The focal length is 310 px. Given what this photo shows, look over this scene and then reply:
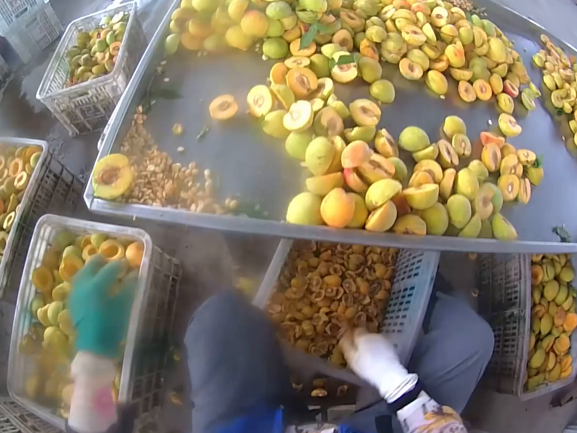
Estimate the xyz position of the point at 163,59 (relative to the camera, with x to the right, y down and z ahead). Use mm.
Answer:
(-305, -398, 651)

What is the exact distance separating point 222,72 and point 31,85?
4.966 feet

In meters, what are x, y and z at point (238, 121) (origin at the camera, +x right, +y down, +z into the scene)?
(-0.098, -0.191, 0.593)

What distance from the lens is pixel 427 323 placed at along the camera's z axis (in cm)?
61.5

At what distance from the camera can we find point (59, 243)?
0.650 metres

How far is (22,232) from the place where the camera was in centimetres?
64.1

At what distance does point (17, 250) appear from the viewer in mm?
630

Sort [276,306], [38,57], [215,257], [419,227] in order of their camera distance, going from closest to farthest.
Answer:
[419,227] → [276,306] → [215,257] → [38,57]

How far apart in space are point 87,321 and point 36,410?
1.734ft

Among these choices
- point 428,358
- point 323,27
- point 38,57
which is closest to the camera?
point 428,358

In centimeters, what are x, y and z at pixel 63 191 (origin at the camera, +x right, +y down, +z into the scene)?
(-75.2, -7.3, 82.4)

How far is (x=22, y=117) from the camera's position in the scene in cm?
110.4

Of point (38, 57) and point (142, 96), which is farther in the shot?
point (38, 57)

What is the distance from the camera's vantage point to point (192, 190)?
20.38 inches

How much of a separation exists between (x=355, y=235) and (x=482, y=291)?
2.610 feet

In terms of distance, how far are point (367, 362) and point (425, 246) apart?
0.208 metres

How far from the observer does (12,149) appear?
2.372 feet

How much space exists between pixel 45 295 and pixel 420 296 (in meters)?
0.948

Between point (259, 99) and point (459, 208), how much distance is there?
438 millimetres

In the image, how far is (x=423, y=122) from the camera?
714 millimetres

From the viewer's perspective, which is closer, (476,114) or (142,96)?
(142,96)

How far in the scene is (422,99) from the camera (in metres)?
0.706

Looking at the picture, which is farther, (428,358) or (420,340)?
(420,340)
